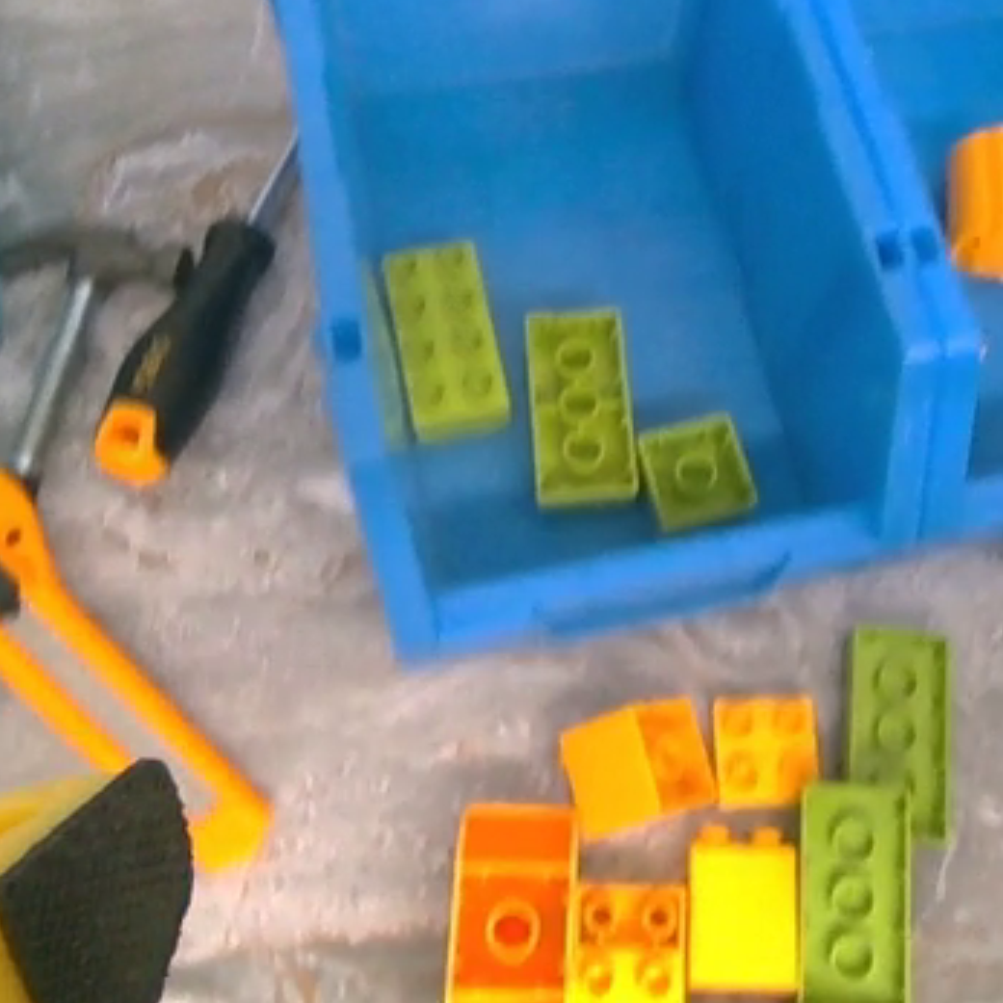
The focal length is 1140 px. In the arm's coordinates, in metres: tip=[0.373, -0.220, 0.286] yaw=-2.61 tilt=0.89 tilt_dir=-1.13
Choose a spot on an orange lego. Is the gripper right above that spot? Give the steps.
Orange lego: pixel (995, 171)
Going straight down, the gripper lands at: (574, 914)
Gap right in the image ≈ 0.144 m
Gap up in the image ≈ 0.248 m
Image right, in the arm's axes = (cos(yaw), sin(yaw)) = (cos(-2.61), sin(-2.61)) = (-0.862, -0.507)
Image up, in the arm's axes = (-sin(yaw), cos(yaw)) = (0.507, -0.862)
Move = gap right · image right + gap up · image up = 0.144 · (-0.862, -0.507) + 0.248 · (0.507, -0.862) = (0.002, -0.287) m
New position = tip + move = (0.373, -0.220) + (0.002, -0.287) = (0.375, -0.507) m
Distance to move = √(0.002² + (-0.287)²) = 0.287 m
Lined up (within 0.02 m)? 0.287 ≥ 0.02, so no
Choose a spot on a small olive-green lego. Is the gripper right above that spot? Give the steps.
Small olive-green lego: pixel (449, 359)
Going straight down, the gripper lands at: (574, 914)
Gap right in the image ≈ -0.046 m
Gap up in the image ≈ 0.168 m
Image right, in the arm's axes = (cos(yaw), sin(yaw)) = (cos(-2.61), sin(-2.61)) = (-0.862, -0.507)
Image up, in the arm's axes = (-sin(yaw), cos(yaw)) = (0.507, -0.862)
Move = gap right · image right + gap up · image up = -0.046 · (-0.862, -0.507) + 0.168 · (0.507, -0.862) = (0.125, -0.121) m
New position = tip + move = (0.373, -0.220) + (0.125, -0.121) = (0.498, -0.341) m
Distance to move = √(0.125² + (-0.121)²) = 0.174 m
Lined up (within 0.02 m)? 0.174 ≥ 0.02, so no
